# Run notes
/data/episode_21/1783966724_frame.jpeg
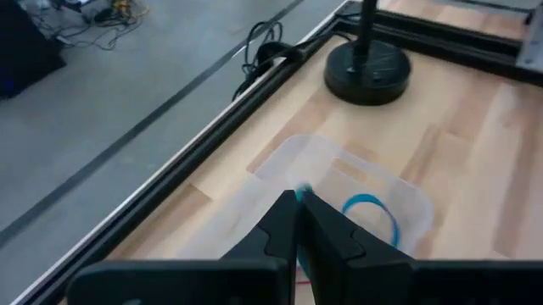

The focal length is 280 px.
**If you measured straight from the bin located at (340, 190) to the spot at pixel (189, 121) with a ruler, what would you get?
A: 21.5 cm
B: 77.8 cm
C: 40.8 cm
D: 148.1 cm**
D: 148.1 cm

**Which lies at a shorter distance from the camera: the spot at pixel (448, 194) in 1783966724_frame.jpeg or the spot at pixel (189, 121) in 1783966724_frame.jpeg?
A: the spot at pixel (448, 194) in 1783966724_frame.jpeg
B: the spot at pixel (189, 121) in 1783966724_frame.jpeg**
A: the spot at pixel (448, 194) in 1783966724_frame.jpeg

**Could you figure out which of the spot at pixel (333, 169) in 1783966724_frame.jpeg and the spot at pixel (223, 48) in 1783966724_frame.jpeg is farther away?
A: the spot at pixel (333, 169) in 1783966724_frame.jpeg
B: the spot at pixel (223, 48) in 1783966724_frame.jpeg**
B: the spot at pixel (223, 48) in 1783966724_frame.jpeg

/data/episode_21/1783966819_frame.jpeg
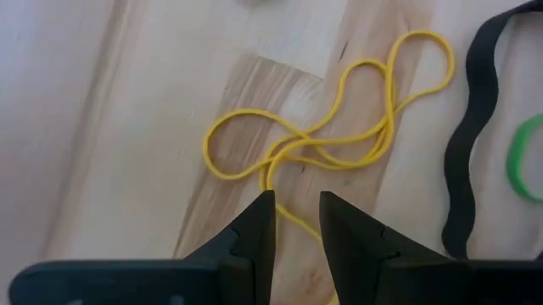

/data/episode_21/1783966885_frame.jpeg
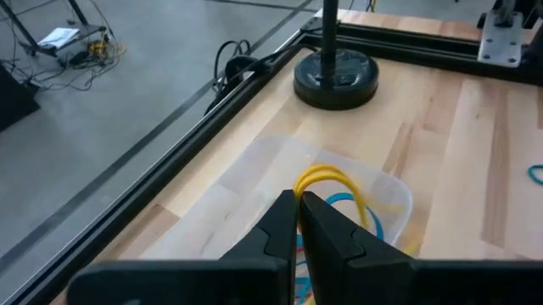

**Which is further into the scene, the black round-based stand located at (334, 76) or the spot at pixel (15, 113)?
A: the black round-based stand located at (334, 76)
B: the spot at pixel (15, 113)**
B: the spot at pixel (15, 113)

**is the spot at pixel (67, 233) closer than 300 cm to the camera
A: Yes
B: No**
A: Yes

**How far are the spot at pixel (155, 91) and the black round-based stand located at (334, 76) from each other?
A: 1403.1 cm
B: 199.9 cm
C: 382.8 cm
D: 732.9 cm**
B: 199.9 cm

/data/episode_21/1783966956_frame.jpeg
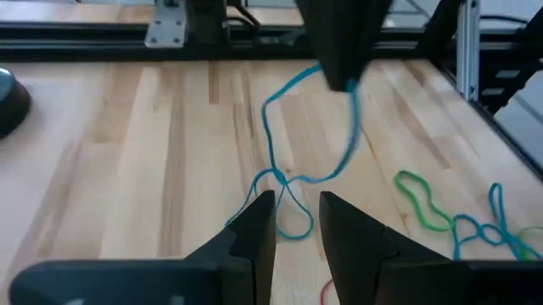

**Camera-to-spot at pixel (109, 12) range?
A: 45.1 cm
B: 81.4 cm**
A: 45.1 cm

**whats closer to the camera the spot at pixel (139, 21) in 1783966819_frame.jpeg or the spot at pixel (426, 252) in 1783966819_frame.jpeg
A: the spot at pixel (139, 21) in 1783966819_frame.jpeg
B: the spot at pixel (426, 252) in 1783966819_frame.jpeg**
B: the spot at pixel (426, 252) in 1783966819_frame.jpeg

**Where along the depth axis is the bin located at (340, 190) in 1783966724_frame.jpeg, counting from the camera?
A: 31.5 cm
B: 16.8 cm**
A: 31.5 cm

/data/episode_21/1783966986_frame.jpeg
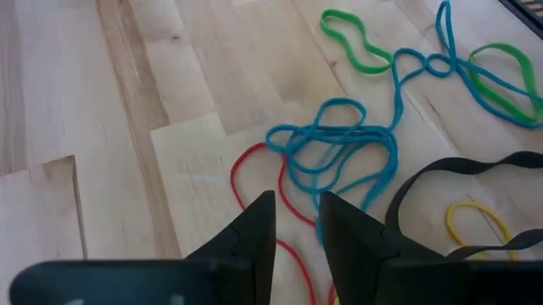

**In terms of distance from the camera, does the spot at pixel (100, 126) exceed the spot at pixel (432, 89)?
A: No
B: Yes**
A: No

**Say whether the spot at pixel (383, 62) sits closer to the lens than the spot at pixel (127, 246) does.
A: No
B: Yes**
A: No

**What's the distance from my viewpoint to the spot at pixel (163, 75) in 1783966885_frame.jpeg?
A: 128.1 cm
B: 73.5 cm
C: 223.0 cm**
C: 223.0 cm

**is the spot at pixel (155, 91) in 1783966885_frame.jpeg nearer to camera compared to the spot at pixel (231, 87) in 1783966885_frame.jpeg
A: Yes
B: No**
B: No

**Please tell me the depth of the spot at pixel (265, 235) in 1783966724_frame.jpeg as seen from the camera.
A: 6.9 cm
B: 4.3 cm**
A: 6.9 cm

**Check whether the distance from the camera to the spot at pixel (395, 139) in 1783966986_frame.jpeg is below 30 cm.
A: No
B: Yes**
B: Yes

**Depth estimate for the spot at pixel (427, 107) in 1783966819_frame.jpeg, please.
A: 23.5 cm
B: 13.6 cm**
B: 13.6 cm

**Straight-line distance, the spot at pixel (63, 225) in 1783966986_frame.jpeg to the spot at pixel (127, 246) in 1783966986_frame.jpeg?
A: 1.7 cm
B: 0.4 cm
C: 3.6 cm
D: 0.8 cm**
C: 3.6 cm

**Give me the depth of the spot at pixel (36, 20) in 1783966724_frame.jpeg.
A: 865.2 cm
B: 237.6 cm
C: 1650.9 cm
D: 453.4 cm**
B: 237.6 cm

